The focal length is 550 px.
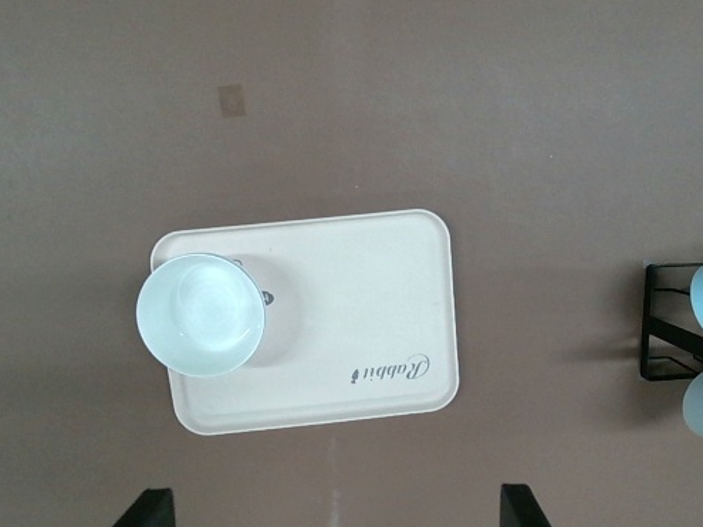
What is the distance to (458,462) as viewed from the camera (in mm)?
611

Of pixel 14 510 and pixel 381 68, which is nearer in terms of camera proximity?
pixel 381 68

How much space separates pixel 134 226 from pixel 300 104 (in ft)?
0.686

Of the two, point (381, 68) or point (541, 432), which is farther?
point (541, 432)

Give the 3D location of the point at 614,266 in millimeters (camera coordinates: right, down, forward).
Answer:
(285, 3, 584)

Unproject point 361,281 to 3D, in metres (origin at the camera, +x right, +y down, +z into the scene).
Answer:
(0.011, 0.020, 0.579)

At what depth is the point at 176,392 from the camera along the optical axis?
0.593 m

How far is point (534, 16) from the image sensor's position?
54.8 cm

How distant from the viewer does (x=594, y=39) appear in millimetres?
552

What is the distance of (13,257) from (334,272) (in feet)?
1.073

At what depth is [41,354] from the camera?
58.7cm

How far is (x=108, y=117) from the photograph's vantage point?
1.823ft

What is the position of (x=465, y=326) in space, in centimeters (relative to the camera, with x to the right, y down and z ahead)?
(12.3, 6.8, 59.0)

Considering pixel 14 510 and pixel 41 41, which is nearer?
pixel 41 41

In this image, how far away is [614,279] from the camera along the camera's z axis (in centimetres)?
58.6

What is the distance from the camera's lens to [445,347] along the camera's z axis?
0.589 metres

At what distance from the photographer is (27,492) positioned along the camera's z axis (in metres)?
0.607

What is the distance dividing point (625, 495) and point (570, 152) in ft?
1.323

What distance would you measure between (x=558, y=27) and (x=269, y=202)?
340 mm

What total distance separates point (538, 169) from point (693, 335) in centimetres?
22.0

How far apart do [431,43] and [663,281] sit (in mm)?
355
